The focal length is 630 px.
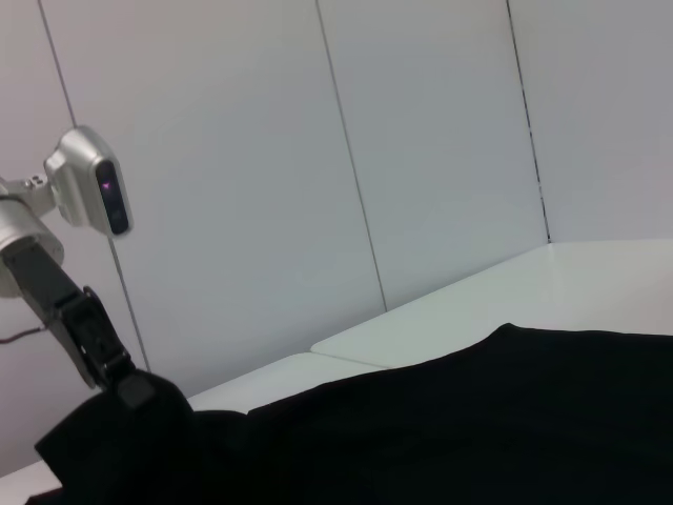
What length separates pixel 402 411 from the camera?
1.966 ft

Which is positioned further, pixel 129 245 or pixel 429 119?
pixel 429 119

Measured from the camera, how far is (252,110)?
920mm

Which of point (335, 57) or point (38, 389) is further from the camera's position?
point (335, 57)

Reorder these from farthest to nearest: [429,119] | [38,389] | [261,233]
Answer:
[429,119], [261,233], [38,389]

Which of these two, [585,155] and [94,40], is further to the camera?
[585,155]

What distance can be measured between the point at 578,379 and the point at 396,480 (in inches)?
8.09

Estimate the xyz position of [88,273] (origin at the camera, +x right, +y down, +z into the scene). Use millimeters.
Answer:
(-320, 24, 810)

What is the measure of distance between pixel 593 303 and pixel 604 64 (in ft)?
1.493

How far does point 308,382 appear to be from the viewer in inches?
30.76

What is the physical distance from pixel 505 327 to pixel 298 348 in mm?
346

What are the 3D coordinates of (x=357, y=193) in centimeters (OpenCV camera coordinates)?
(2.3, -9.8, 101.6)

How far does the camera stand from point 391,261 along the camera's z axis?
1.056 meters

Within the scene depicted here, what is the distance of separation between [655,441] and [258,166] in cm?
63.4

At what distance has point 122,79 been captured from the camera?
0.824m

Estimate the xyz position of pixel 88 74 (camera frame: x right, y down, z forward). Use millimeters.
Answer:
(-316, -225, 801)

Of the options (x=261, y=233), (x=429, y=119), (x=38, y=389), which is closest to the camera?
(x=38, y=389)

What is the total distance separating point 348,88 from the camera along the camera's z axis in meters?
1.005

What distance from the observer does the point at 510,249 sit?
3.917ft

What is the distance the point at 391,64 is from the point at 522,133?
12.24 inches

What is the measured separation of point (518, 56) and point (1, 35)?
844mm

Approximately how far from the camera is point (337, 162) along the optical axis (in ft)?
3.268

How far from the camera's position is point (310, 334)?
98.0 centimetres
